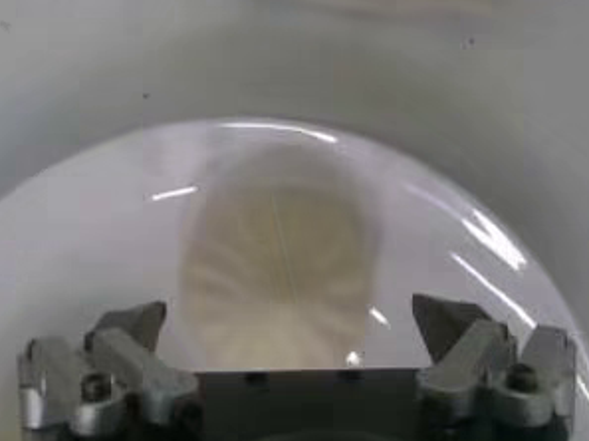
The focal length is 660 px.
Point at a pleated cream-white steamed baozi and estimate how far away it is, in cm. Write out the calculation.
Location: (278, 245)
Opposite edges: (181, 278), (371, 278)
Span in pixels = 371 − 181 = 190 px
Physical span ≈ 8.3 cm
Depth = focal length × physical span ÷ span in pixels = 660 × 8.3 ÷ 190 = 28.8 cm
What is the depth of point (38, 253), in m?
0.269
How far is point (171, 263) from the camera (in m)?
0.281
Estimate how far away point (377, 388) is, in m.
0.162
